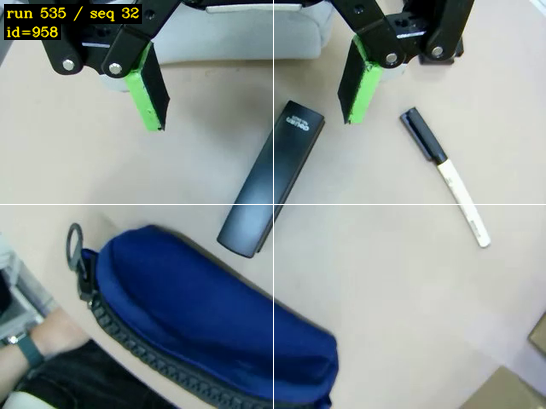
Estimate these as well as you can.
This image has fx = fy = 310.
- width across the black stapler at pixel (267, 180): 3 cm
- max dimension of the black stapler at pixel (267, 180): 11 cm
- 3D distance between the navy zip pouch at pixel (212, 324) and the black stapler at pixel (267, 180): 12 cm
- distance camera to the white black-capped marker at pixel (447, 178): 23 cm
